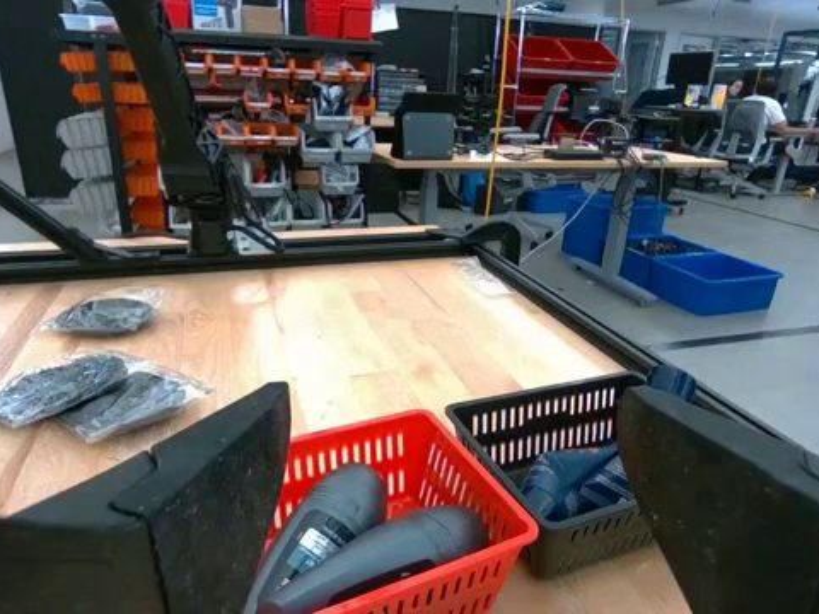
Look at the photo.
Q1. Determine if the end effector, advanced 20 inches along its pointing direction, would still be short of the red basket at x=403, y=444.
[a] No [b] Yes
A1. [a] No

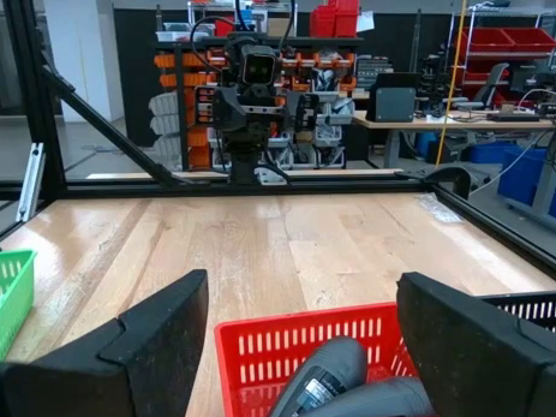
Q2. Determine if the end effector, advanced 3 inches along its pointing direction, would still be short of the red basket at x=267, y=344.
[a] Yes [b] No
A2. [a] Yes

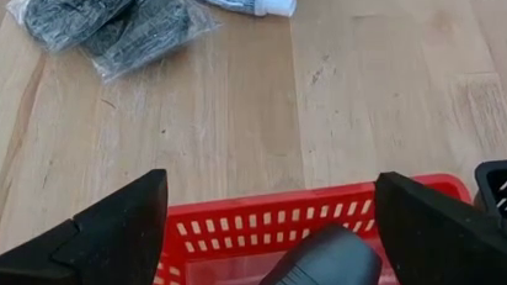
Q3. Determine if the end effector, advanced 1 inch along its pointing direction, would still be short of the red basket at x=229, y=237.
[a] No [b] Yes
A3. [b] Yes

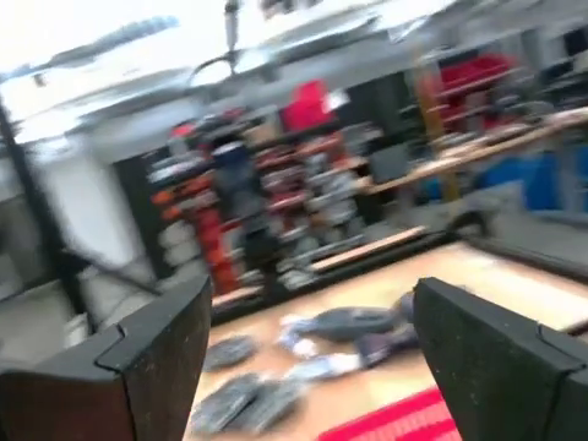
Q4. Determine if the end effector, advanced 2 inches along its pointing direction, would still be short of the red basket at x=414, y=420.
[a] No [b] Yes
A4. [b] Yes

